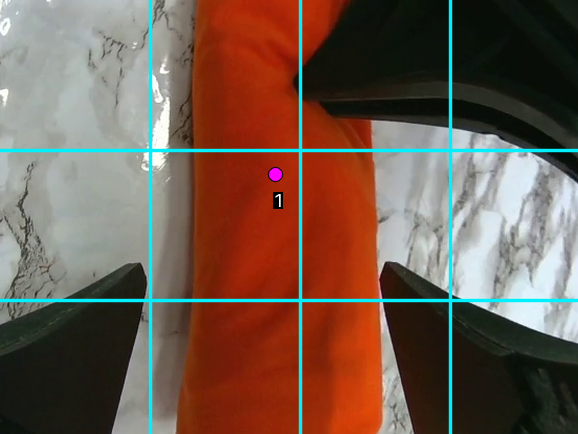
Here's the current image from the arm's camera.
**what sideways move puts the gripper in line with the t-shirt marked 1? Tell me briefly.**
About 0.2 in to the right.

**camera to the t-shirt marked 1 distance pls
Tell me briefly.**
Roughly 6.6 in from the viewpoint.

